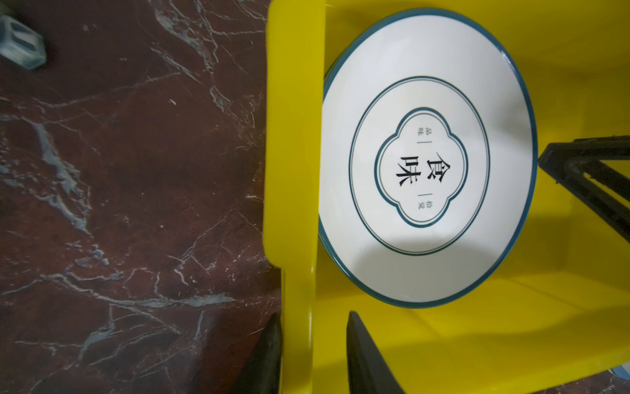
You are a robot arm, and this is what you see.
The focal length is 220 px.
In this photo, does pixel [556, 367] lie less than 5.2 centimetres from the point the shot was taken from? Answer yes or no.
No.
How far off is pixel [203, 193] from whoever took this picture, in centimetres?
16.2 centimetres.
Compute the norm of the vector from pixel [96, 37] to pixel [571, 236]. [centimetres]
47.7 centimetres.
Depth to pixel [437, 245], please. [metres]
0.188 metres.
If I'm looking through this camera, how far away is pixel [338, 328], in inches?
5.9 inches.
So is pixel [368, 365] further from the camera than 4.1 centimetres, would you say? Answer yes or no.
Yes.
